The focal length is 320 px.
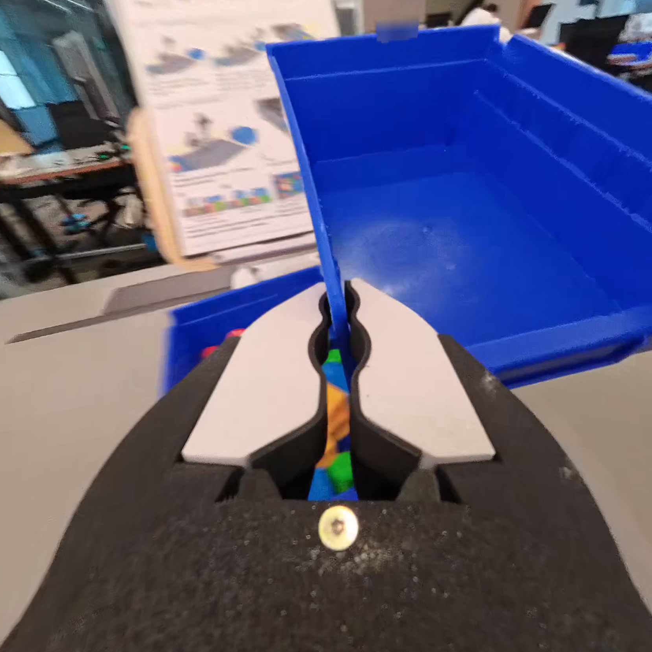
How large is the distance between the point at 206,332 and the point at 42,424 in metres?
0.241

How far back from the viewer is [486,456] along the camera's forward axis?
0.207 feet

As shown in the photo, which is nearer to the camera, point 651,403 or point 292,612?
point 292,612

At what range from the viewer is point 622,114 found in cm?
17.9

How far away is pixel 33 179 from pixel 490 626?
108.61 inches

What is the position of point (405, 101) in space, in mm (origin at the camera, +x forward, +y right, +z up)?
(291, 78, 219)

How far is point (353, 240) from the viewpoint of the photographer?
0.261 metres

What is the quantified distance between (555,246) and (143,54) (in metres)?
0.552

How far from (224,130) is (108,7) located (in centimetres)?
601.4

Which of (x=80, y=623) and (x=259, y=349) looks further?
(x=259, y=349)

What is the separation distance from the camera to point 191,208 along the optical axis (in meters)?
0.450

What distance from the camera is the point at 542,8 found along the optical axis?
311.5 centimetres

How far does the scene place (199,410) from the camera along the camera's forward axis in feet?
0.246

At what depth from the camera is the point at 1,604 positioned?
12.03 inches

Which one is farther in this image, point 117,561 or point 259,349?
point 259,349

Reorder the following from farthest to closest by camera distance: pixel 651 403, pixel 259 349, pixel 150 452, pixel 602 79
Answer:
pixel 651 403
pixel 602 79
pixel 259 349
pixel 150 452

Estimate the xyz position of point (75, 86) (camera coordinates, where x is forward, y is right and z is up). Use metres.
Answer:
(1.466, -1.154, 1.112)

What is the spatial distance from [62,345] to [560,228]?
72.3cm

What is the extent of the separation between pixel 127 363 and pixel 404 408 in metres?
0.549

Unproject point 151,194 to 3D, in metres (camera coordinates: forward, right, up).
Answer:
(0.444, -0.241, 0.184)

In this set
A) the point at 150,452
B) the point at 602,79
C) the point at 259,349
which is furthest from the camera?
the point at 602,79

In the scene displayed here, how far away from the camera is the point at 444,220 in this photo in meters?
0.264

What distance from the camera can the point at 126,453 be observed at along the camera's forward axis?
0.067 metres
